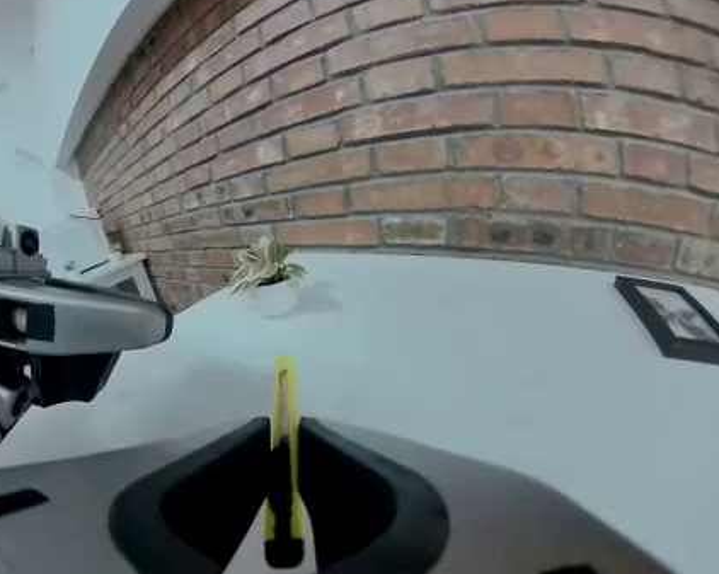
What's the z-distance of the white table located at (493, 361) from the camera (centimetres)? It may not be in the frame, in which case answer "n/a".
approx. 19.4 centimeters

